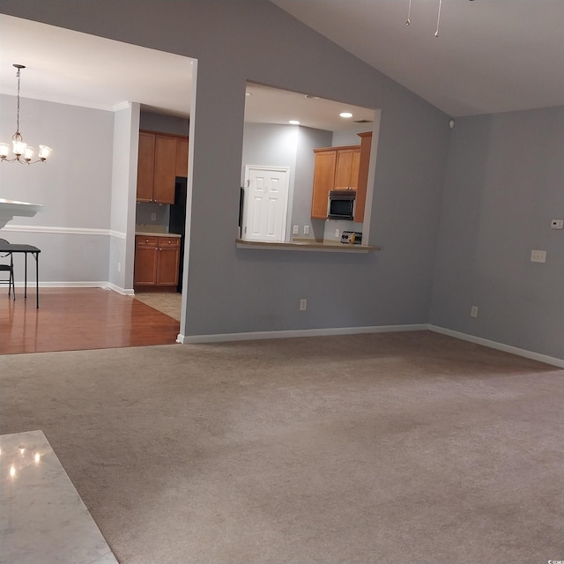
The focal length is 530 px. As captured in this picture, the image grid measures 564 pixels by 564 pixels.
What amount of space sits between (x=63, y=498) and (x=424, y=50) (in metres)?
4.66

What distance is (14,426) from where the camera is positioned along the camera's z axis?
2891mm

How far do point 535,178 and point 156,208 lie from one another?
518 centimetres

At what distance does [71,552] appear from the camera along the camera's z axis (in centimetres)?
189

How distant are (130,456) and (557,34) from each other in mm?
4245

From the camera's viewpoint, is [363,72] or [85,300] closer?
[363,72]

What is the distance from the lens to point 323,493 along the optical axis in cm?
246

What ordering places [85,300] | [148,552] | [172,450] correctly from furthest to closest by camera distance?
1. [85,300]
2. [172,450]
3. [148,552]

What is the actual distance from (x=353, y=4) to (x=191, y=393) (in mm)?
3420

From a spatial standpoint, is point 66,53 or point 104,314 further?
point 104,314

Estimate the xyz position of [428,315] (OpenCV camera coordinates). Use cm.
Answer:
(182, 41, 656)

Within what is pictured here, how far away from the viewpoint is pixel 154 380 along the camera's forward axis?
3865 millimetres

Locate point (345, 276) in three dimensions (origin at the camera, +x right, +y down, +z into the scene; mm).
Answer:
(690, -63, 5801)

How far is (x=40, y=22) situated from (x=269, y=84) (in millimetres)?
1980

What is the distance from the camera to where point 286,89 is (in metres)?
5.12

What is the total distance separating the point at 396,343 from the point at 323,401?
86.1 inches

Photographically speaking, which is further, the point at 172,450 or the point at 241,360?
the point at 241,360

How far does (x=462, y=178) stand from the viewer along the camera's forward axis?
614 cm

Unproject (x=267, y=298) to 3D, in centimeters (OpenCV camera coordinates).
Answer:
(-15, 16, 532)

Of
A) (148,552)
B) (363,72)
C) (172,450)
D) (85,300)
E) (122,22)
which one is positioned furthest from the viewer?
(85,300)

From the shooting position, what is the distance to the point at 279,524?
7.18 feet

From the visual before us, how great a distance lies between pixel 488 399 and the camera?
4035 mm

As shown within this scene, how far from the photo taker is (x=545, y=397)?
4.21m
